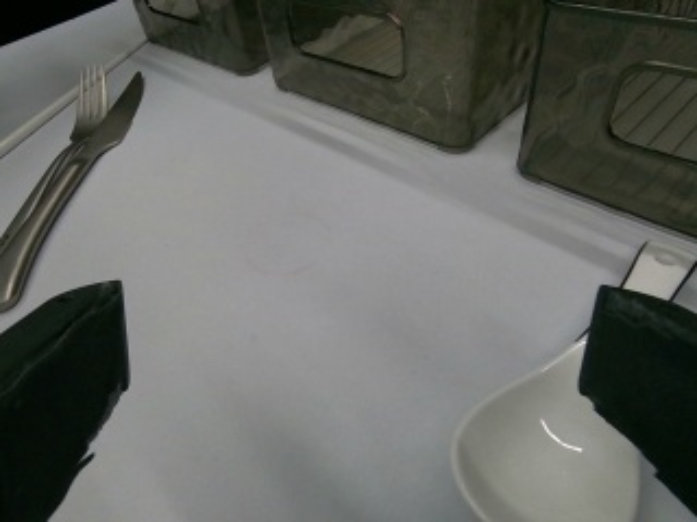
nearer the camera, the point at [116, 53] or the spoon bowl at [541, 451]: the spoon bowl at [541, 451]
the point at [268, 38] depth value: 28.9 centimetres
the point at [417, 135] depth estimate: 25.4 centimetres
